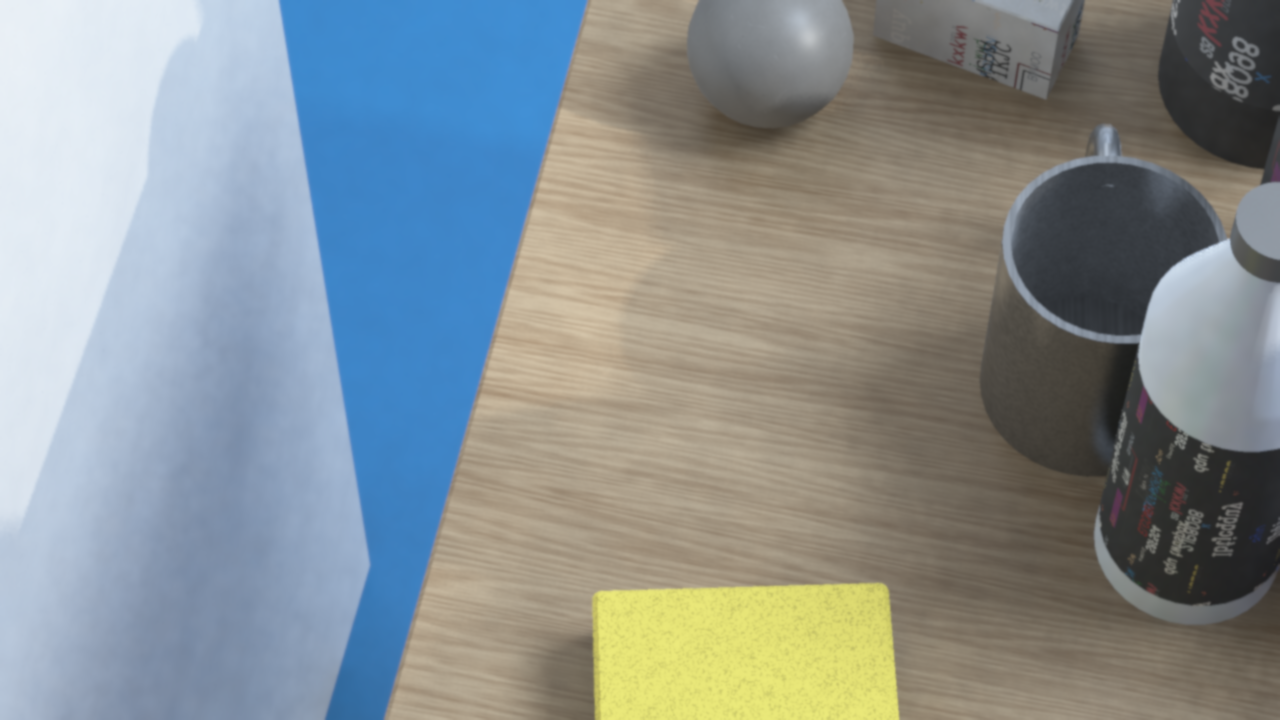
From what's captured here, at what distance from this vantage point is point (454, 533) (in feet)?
3.90

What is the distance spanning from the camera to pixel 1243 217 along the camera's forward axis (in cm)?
100.5

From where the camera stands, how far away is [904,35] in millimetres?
1300

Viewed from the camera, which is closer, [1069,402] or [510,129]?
[1069,402]

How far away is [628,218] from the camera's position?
126.3 centimetres

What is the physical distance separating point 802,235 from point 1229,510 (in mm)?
238

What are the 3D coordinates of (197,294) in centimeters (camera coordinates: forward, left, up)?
(155.5, 21.7, 3.2)

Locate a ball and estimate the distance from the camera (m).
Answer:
(770,57), 1.235 m

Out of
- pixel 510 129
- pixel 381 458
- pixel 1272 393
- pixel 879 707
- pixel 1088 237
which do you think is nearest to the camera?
pixel 1272 393

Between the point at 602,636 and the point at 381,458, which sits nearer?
the point at 602,636

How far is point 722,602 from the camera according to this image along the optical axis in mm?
1135

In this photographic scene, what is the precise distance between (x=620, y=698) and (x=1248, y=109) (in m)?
0.35

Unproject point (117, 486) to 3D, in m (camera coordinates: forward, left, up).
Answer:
(1.474, 0.243, -0.059)

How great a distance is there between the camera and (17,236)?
1.26 m

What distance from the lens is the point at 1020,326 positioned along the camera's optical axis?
1.14 meters

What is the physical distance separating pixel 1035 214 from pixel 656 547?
0.19 meters

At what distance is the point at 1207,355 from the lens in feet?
3.40

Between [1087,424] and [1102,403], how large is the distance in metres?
0.02
